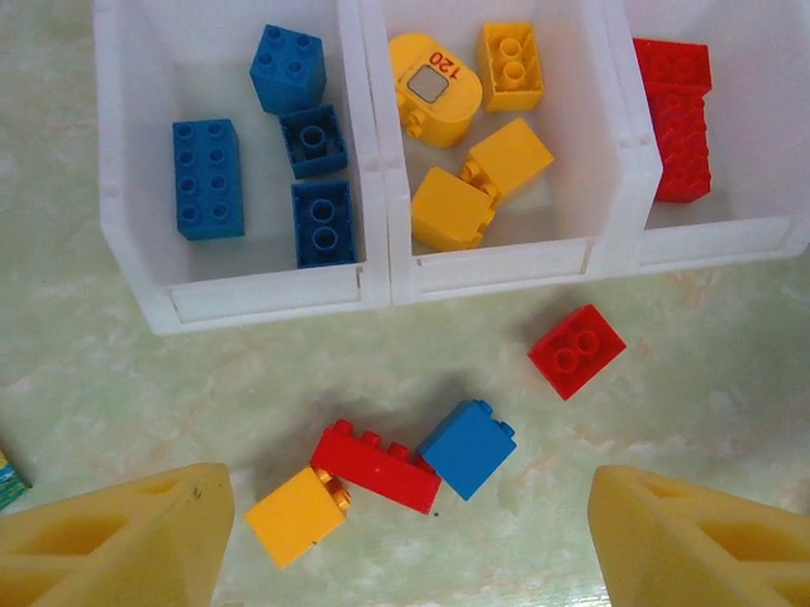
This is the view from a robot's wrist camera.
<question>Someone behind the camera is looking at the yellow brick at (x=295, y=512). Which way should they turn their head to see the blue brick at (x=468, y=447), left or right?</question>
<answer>Right.</answer>
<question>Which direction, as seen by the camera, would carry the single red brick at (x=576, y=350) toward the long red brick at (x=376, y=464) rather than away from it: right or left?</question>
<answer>Left.</answer>
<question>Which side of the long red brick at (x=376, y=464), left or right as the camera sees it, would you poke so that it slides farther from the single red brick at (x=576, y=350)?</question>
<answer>Right.</answer>
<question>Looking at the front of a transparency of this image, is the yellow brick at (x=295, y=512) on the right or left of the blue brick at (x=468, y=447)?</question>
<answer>Left.</answer>
